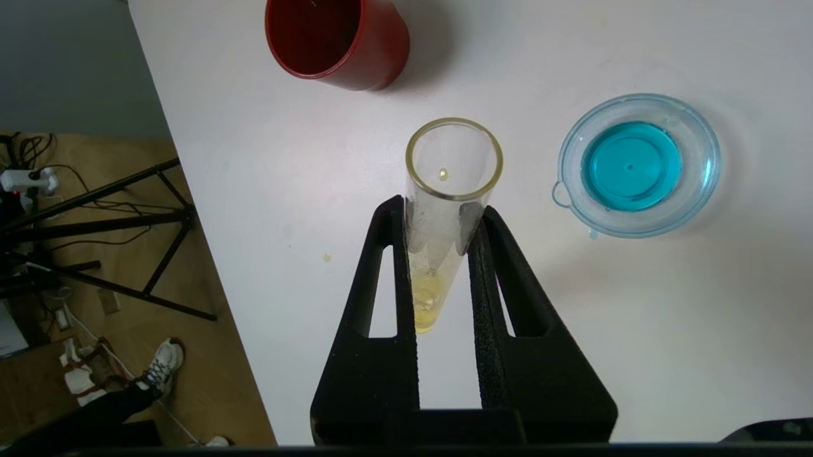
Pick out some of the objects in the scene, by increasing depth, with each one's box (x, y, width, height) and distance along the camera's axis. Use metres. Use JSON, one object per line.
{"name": "red cup", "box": [265, 0, 145, 91], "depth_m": 0.265}
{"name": "clear blue lid", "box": [553, 94, 167, 144], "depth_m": 0.285}
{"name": "white sneaker", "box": [136, 338, 48, 60], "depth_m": 1.687}

